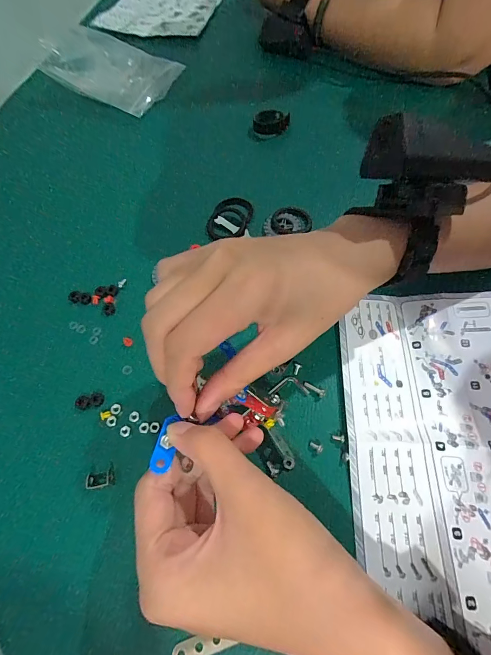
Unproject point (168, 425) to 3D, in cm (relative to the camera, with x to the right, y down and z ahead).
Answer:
(-3.9, 4.9, 17.1)

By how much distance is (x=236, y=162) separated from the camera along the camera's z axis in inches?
20.93

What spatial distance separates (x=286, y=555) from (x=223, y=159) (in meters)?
0.527

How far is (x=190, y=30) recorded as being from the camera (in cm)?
51.3

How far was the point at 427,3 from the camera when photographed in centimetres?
36.2

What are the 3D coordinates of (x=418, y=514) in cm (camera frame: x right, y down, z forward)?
(10.3, 11.2, 20.3)

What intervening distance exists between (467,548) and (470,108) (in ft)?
1.638

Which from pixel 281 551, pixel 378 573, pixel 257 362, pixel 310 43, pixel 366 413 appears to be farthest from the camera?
pixel 310 43

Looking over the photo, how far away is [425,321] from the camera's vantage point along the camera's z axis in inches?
10.26

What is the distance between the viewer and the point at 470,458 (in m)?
0.215

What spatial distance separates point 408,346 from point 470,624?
161 millimetres

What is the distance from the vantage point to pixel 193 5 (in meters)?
0.558

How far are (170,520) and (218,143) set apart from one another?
19.59 inches

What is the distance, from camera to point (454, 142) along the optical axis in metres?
0.486

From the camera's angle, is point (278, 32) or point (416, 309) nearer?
point (416, 309)

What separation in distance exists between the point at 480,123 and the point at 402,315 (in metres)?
0.378

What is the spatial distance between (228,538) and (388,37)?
1.712 feet

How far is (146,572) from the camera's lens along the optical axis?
0.132 metres

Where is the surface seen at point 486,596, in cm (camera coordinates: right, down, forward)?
(13.0, 14.5, 18.3)

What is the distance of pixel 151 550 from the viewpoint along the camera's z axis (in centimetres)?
13.7

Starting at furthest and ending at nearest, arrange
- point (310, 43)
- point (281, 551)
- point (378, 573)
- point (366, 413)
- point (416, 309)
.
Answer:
point (310, 43) → point (416, 309) → point (366, 413) → point (378, 573) → point (281, 551)

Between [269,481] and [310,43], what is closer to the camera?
[269,481]

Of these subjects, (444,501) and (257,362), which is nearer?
(257,362)
